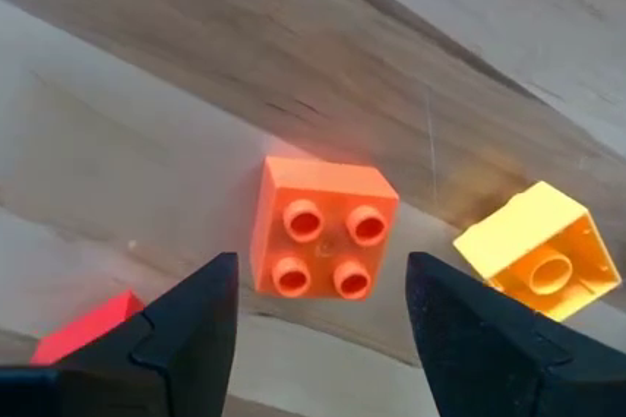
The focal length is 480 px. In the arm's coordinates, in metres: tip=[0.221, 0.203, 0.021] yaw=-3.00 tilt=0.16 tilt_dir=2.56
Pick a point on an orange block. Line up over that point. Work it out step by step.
Orange block: pixel (325, 214)
Spot straight below the gripper: (320, 246)
Error right in the picture ~ 0.001 m
Error up in the picture ~ 0.008 m
Picture right, in the arm's axes = (cos(yaw), sin(yaw)) = (cos(-3.00), sin(-3.00)) = (-0.990, -0.141)
Picture up, in the arm's axes = (-sin(yaw), cos(yaw)) = (0.141, -0.990)
Move = error right * picture right + error up * picture up = 0.001 * (-0.990, -0.141) + 0.008 * (0.141, -0.990) = (0.000, -0.008) m
Target = tip + move = (0.221, 0.203) + (0.000, -0.008) = (0.221, 0.195) m
Length of the move = sqrt(0.000**2 + (-0.008)**2) = 0.008 m
Lined up before the move (within 0.02 m)? 0.008 < 0.02, so yes
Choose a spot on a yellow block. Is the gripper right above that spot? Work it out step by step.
Yellow block: pixel (533, 248)
Spot straight below the gripper: (320, 246)
Error right in the picture ~ 0.057 m
Error up in the picture ~ -0.004 m
Picture right, in the arm's axes = (cos(yaw), sin(yaw)) = (cos(-3.00), sin(-3.00)) = (-0.990, -0.141)
Picture up, in the arm's axes = (-sin(yaw), cos(yaw)) = (0.141, -0.990)
Move = error right * picture right + error up * picture up = 0.057 * (-0.990, -0.141) + (-0.004) * (0.141, -0.990) = (-0.057, -0.004) m
Target = tip + move = (0.221, 0.203) + (-0.057, -0.004) = (0.164, 0.199) m
Length of the move = sqrt((-0.057)**2 + (-0.004)**2) = 0.057 m
Lined up (within 0.02 m)? 0.057 >= 0.02, so no
